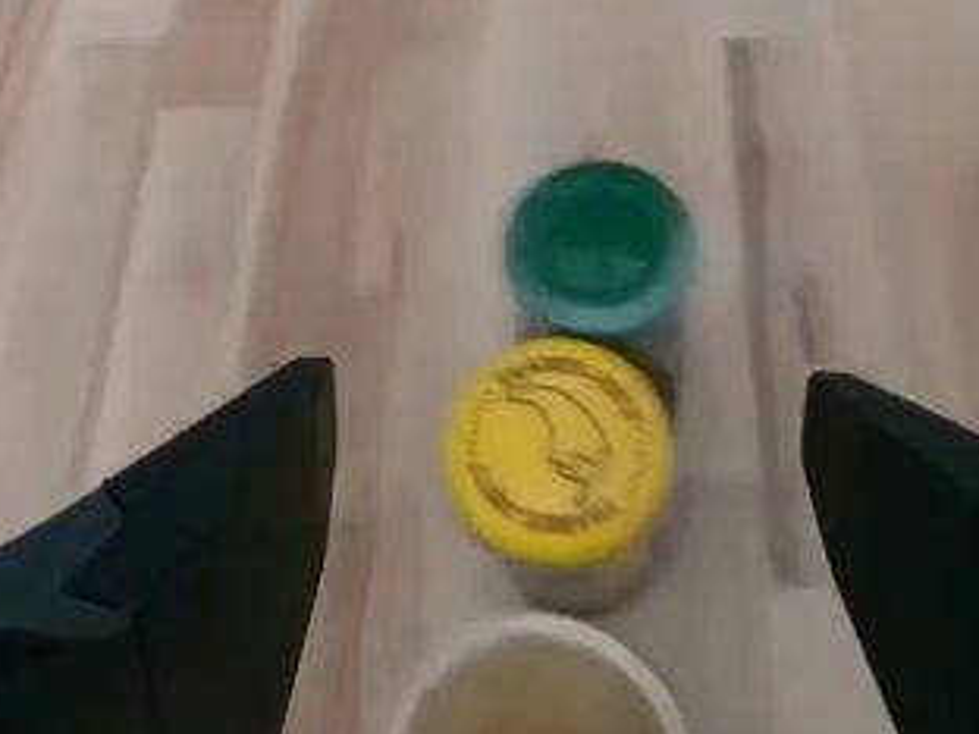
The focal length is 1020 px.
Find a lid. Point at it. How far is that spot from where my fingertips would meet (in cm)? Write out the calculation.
Where the fingertips would meet: at (580, 410), depth ≈ 10.9 cm
Lid: at (556, 446), depth ≈ 21.2 cm
Forward = object depth - fingertip depth = 21.2 - 10.9 = 10.3 cm
Right of the fingertips ≈ 0.5 cm
Down from the fingertips ≈ 2.5 cm
Total distance = √(forward² + right² + down²) = √(10.3² + 0.5² + 2.5²) = 10.6 cm
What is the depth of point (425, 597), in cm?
31.0
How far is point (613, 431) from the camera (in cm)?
21.3
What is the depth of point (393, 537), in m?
0.319
